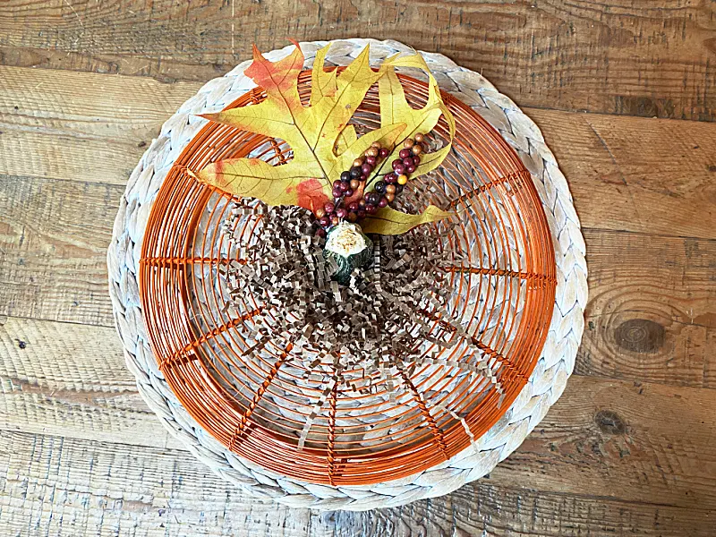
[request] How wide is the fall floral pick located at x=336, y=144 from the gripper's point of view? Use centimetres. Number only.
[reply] 19.5
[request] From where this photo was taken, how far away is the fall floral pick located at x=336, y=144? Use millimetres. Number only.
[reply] 679
